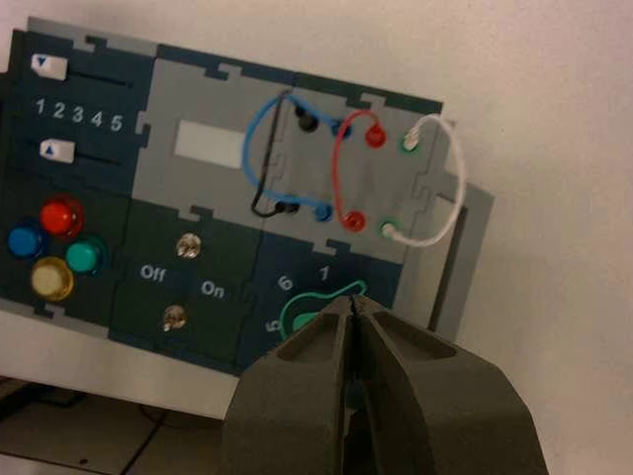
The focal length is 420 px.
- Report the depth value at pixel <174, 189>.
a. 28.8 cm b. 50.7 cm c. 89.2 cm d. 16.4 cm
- a
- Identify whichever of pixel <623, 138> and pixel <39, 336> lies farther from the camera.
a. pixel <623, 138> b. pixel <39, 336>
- b
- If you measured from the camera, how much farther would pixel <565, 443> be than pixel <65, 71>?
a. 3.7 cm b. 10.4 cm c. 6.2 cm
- c
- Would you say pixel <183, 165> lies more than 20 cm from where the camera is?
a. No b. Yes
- b
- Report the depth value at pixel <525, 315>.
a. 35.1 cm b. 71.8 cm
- a
